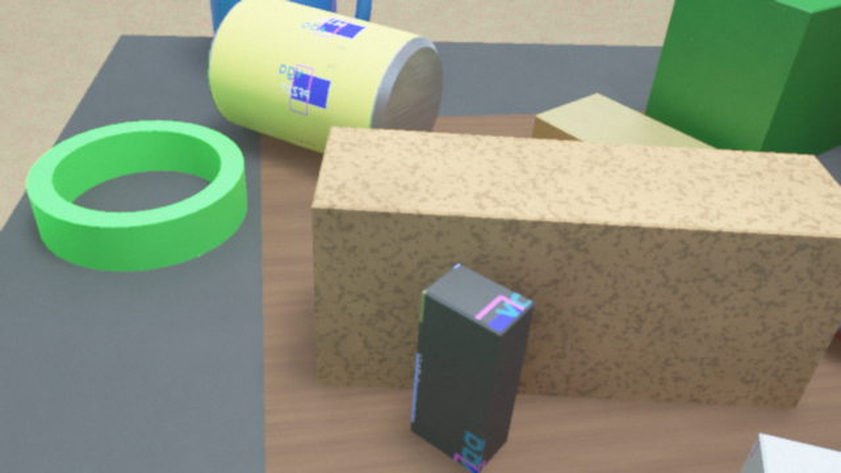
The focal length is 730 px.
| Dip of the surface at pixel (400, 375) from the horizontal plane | 90° |
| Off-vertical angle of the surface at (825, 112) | 0° |
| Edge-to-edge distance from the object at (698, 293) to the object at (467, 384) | 0.004 m |
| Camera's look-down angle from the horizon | 36° |
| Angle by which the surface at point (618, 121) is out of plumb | 90° |
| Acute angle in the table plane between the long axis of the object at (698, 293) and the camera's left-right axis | 1° |
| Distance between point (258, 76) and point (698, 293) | 0.243 m |
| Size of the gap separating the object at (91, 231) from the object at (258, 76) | 0.022 m |
